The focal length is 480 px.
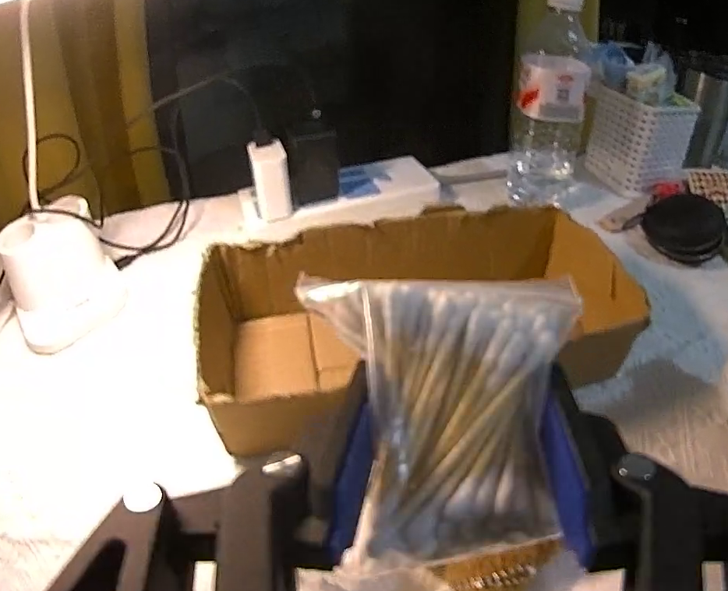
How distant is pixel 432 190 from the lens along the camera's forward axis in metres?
0.448

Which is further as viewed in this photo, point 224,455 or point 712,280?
point 712,280

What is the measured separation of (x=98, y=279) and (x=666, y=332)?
0.471 m

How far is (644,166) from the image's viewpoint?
44.4 centimetres

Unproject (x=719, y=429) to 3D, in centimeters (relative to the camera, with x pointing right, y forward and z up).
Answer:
(23.3, 24.8, -9.8)

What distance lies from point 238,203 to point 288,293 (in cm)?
17.7

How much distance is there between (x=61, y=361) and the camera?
1.030ft

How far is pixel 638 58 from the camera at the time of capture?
1199 millimetres

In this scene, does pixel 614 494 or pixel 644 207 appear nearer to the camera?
pixel 614 494

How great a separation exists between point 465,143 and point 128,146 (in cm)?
79.7

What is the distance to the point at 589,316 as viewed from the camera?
12.35 inches

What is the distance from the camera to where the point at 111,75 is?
46.2cm

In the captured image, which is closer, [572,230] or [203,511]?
[203,511]

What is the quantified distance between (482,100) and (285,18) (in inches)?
21.03

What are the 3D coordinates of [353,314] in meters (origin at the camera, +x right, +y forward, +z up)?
(-0.003, 0.126, -0.005)

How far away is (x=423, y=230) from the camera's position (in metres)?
0.329

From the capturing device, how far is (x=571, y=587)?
0.174 metres
